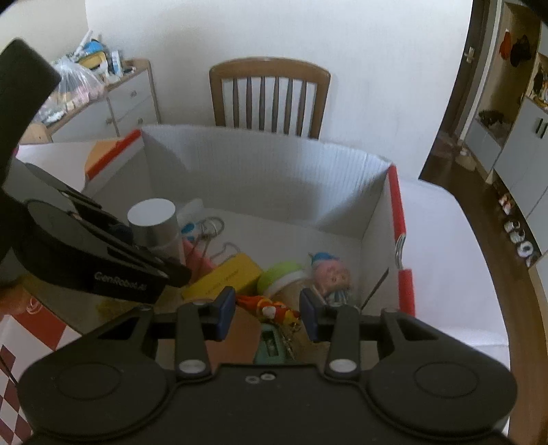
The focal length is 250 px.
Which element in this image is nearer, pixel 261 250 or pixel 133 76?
pixel 261 250

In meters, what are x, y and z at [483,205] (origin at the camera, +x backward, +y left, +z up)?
(-1.523, -1.769, 0.234)

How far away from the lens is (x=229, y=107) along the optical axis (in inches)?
37.55

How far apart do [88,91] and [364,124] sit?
1.065 m

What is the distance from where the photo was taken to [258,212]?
0.997 ft

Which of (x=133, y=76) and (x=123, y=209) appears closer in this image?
(x=123, y=209)

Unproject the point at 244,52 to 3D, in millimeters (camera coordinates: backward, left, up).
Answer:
(-800, 89, 702)

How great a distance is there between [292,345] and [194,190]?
0.707 ft

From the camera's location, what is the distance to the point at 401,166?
1072mm

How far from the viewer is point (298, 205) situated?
0.282 m

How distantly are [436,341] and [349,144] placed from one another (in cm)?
112.4

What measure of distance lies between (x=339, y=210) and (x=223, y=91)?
854mm

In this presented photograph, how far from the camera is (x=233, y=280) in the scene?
0.214m

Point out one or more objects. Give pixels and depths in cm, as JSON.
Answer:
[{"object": "round table", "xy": [456, 233], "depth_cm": 30.0}, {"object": "wooden chair", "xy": [271, 96], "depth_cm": 92.7}]

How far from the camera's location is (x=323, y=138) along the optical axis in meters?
1.050

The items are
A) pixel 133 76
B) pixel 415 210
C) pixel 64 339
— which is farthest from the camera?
pixel 133 76

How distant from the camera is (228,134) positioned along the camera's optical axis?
244mm

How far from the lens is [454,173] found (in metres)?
1.760
